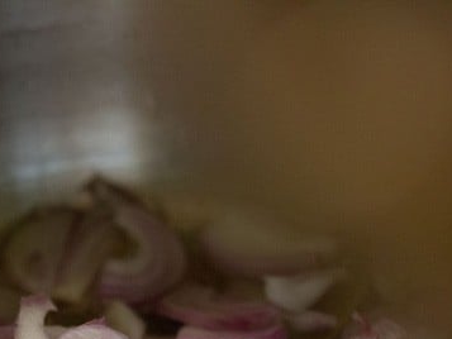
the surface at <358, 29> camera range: 49.3cm.
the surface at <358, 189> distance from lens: 50.7cm.
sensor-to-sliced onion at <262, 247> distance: 51.0cm.
